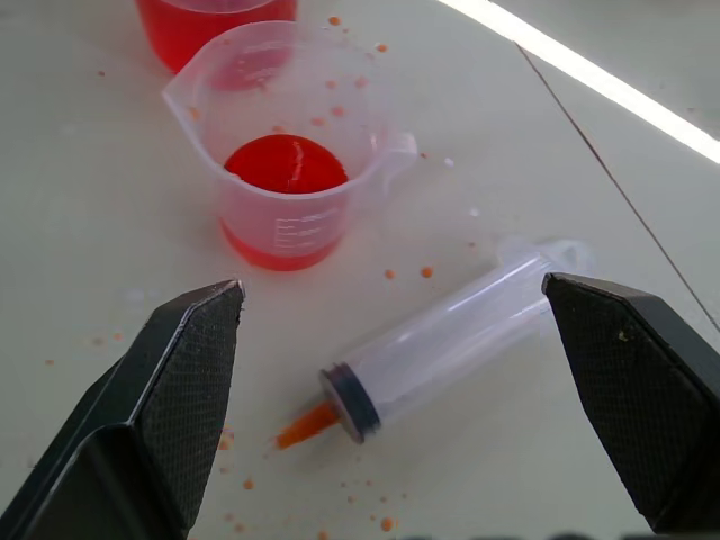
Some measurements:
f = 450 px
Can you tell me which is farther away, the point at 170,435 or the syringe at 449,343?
the syringe at 449,343
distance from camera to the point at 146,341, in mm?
68 mm
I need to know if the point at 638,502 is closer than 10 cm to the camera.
yes
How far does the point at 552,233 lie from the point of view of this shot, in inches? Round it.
11 in
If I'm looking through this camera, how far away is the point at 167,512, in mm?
64 mm
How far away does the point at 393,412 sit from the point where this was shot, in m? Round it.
0.21 m
